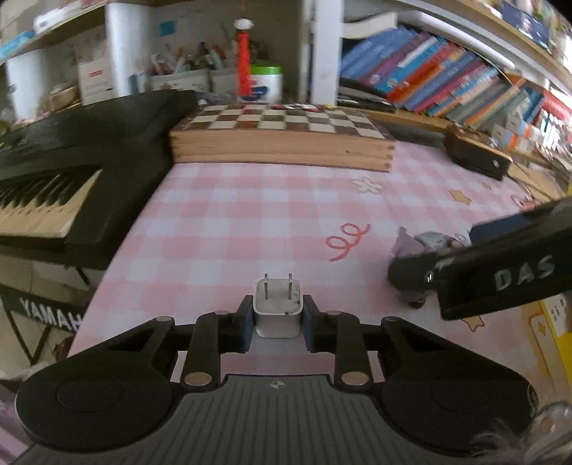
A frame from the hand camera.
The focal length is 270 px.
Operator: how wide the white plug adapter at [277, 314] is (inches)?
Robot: Around 0.9 inches.
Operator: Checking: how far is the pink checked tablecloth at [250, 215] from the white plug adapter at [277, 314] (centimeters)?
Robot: Around 14.1 centimeters.
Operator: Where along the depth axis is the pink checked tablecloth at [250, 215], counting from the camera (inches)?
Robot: Around 9.7 inches.
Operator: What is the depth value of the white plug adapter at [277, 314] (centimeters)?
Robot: Around 12.0 centimeters.
